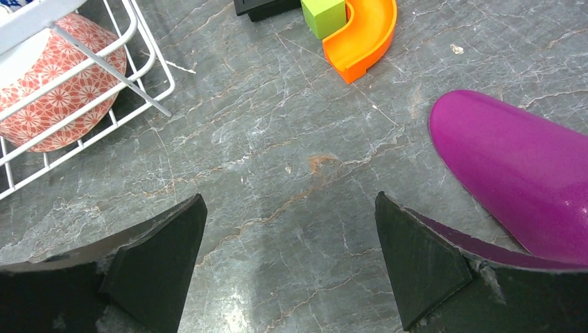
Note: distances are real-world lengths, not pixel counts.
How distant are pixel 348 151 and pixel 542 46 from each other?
145mm

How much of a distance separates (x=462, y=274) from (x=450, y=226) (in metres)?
0.11

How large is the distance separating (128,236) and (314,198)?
119mm

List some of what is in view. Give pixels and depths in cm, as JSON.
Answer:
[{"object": "green cube", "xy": [324, 15], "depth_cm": 21.6}, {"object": "purple scoop", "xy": [513, 173], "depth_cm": 14.7}]

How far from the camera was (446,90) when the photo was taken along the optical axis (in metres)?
0.20

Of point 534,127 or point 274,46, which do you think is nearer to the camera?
point 534,127

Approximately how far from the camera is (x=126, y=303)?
0.258 ft

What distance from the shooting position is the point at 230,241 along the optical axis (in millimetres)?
194

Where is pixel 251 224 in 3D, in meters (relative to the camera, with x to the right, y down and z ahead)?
(-0.027, 0.037, 0.195)

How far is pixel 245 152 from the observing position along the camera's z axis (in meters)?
0.21

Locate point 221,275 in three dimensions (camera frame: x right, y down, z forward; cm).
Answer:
(-4.4, 6.8, 18.7)

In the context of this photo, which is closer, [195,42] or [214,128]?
[214,128]

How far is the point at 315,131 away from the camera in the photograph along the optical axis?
0.21m

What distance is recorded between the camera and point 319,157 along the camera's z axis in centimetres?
20.1

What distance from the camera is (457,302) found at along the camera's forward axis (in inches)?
2.97

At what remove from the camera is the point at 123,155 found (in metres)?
0.24

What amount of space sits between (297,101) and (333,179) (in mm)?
66

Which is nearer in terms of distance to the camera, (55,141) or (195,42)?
(55,141)
